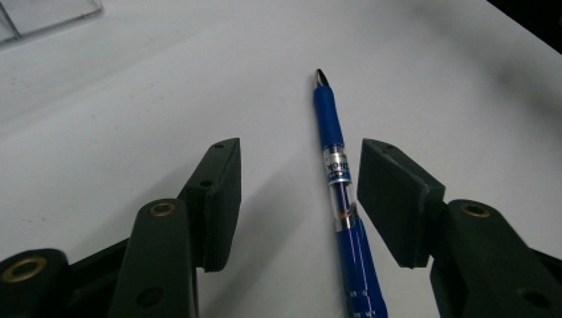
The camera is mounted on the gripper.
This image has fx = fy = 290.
Operator: How far apart, point to point, are the surface at column 253, row 97 and the surface at column 544, row 243 (inches)? Answer in a sentence.
Robot: The 3D distance between the surface at column 253, row 97 and the surface at column 544, row 243 comes to 8.1 inches.
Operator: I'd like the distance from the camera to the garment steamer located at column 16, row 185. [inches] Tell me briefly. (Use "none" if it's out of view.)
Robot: none
Operator: Quick one: depth of the pen located at column 338, row 179 (inches)? Answer in a sentence. (Use "none" if it's out of view.)
Robot: Judging by eye, the pen located at column 338, row 179 is 5.8 inches from the camera.
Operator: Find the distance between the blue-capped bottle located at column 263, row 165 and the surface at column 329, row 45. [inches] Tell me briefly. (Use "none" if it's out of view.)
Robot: none
Operator: How far is the surface at column 467, row 97 from me, looking through this camera (inches)? Answer in a sentence.
Robot: Seen from the camera, the surface at column 467, row 97 lies at a depth of 9.0 inches.
